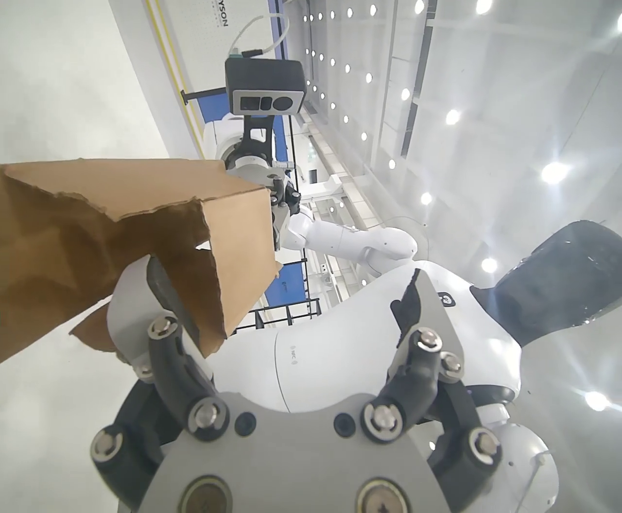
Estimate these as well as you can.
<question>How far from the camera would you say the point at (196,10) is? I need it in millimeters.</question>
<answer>About 1972 mm from the camera.</answer>
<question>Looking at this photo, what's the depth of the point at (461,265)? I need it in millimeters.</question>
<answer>4137 mm or so.</answer>
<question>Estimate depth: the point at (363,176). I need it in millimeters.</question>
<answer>It's about 6122 mm away.</answer>
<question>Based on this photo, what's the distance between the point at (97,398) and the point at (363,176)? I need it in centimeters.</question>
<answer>Close to 664.3 cm.</answer>
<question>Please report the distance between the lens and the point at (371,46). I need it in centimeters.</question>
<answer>459.7 cm or so.</answer>
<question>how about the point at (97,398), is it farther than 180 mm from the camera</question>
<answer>yes</answer>
